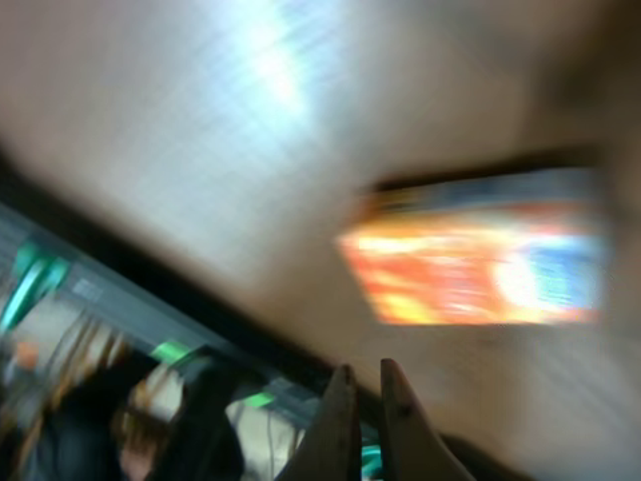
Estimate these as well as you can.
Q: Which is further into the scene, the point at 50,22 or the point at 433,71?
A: point at 50,22
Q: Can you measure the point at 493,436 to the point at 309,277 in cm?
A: 17.9
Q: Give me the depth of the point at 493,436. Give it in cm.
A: 28.2
